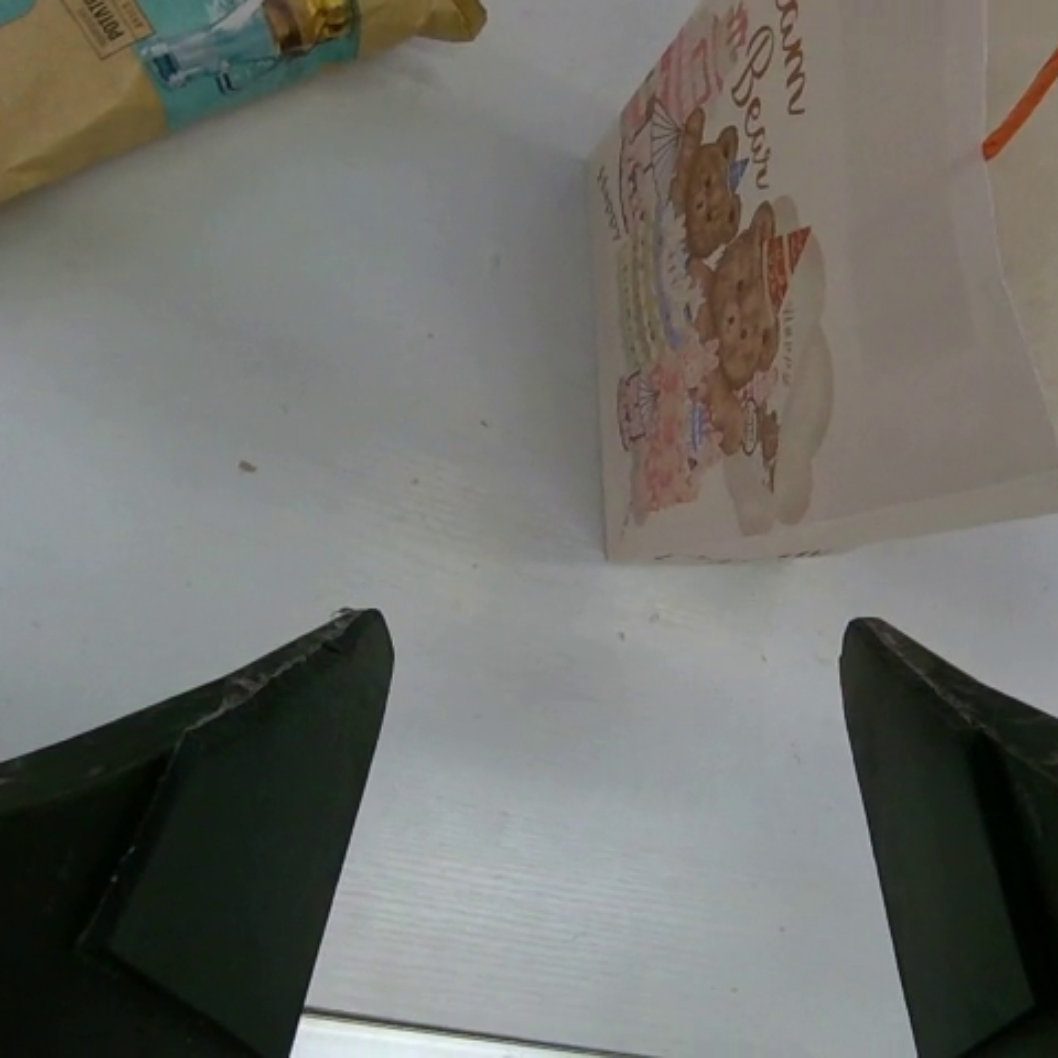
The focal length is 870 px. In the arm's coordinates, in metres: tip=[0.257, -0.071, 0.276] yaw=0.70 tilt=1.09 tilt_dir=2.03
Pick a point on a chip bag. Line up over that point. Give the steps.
Chip bag: pixel (153, 78)
Where the gripper would land: (384, 655)
Gap right in the picture ≈ -0.104 m
Gap up in the picture ≈ 0.208 m
Picture right, in the arm's axes = (cos(yaw), sin(yaw)) = (cos(0.70), sin(0.70)) = (0.765, 0.644)
Picture up, in the arm's axes = (-sin(yaw), cos(yaw)) = (-0.644, 0.765)
Move = gap right · picture right + gap up · picture up = -0.104 · (0.765, 0.644) + 0.208 · (-0.644, 0.765) = (-0.214, 0.092) m
New position = tip + move = (0.257, -0.071) + (-0.214, 0.092) = (0.043, 0.021) m
Distance to move = √((-0.214)² + 0.092²) = 0.233 m
Already lined up (within 0.02 m)? 0.233 ≥ 0.02, so no
